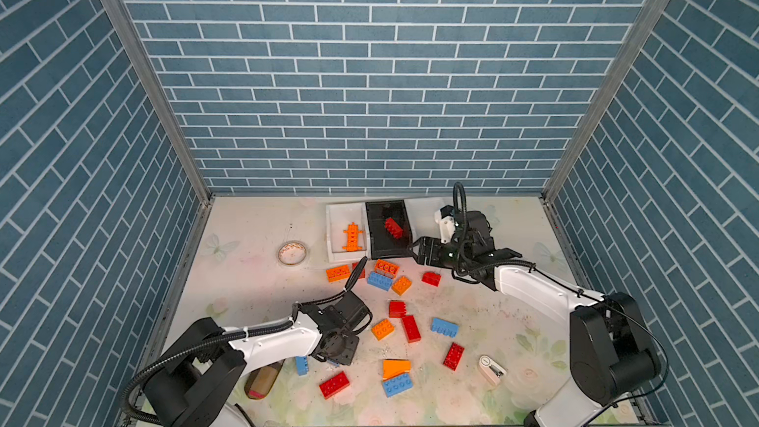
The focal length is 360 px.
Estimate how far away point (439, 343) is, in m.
0.911
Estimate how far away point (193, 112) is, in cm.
102.5
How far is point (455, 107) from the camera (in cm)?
101.5
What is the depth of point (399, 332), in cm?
92.3
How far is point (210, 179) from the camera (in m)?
1.233
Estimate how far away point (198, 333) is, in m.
0.471
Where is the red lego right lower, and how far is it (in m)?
(452, 359), 0.866 m
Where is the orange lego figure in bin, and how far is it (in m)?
(353, 231), 1.117 m
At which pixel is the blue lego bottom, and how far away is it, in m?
(395, 385), 0.828 m
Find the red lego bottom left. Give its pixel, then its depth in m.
(331, 386), 0.834 m
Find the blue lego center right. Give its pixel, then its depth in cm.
(443, 327), 91.0 cm
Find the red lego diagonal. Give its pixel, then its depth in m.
(392, 227), 1.117 m
